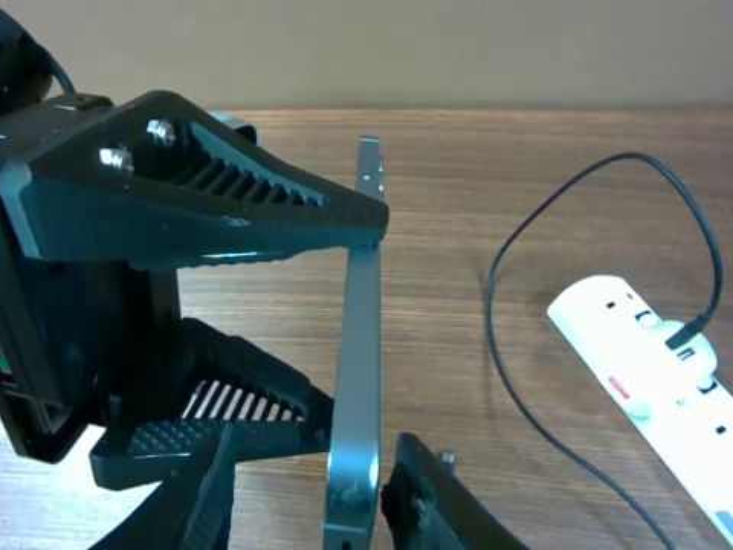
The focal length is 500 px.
### Any idea how far the point at (184, 523) is from the point at (716, 387)?
[a] 43 cm
[b] 78 cm
[c] 24 cm
[a]

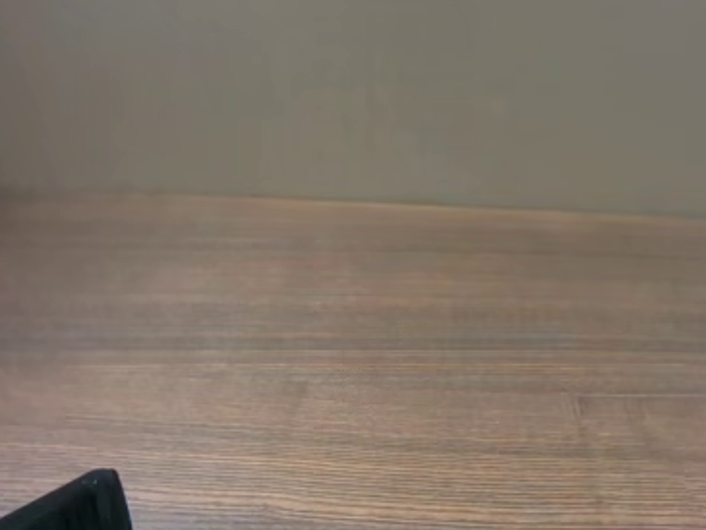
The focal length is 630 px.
### Any idea how far the point at (691, 74) is from the point at (144, 387)?
[a] 18 cm
[b] 36 cm
[c] 52 cm
[d] 26 cm
[c]

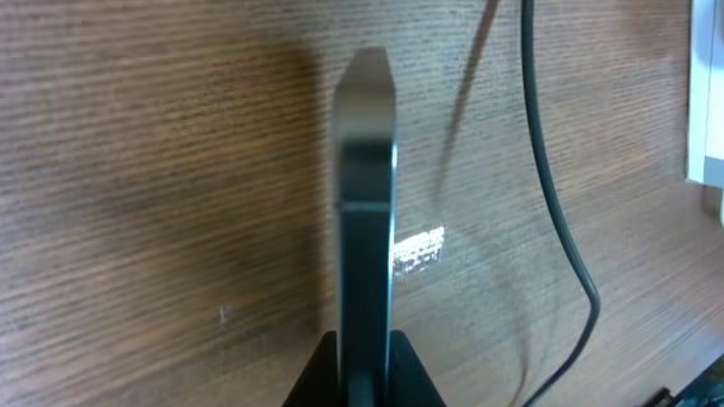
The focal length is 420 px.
### Any idea how far the point at (691, 142) is from the point at (655, 160)?
3 cm

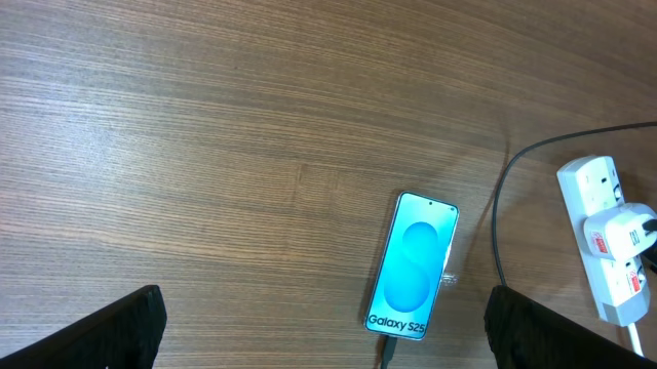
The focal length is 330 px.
### Any idea how far the point at (129, 351) is from the point at (99, 280)?
[a] 25 cm
[b] 266 cm
[c] 122 cm
[d] 56 cm
[a]

